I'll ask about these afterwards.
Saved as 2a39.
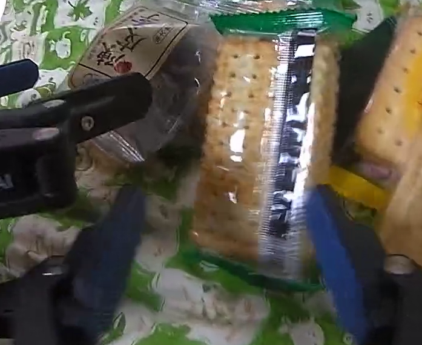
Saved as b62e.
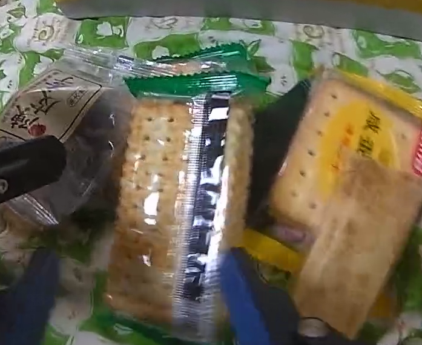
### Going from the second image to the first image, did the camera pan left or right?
Left.

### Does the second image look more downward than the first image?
No.

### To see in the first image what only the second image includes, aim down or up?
Up.

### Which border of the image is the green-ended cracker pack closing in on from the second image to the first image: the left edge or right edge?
Right edge.

